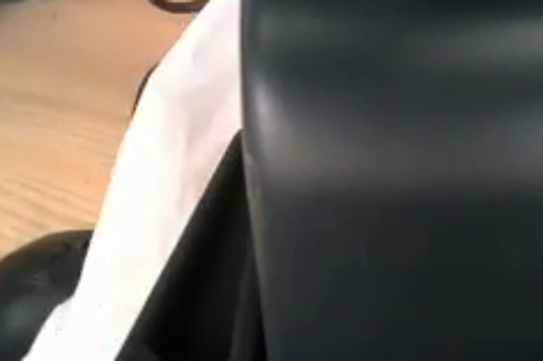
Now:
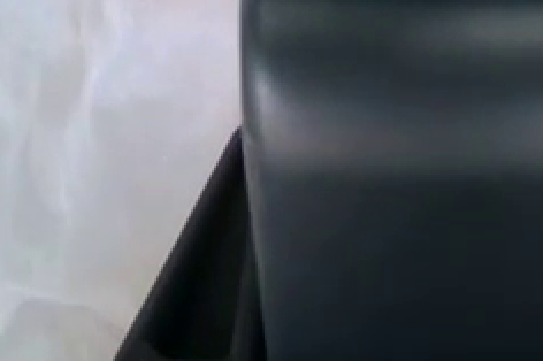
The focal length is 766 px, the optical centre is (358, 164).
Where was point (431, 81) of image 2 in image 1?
on the gripper
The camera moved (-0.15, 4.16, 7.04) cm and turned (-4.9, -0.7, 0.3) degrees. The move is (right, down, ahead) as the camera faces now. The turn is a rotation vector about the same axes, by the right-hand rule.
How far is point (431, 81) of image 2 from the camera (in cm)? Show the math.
In image 1: it moves with the camera, so can't triangulate
Depth by eye ≈ 5.3 cm
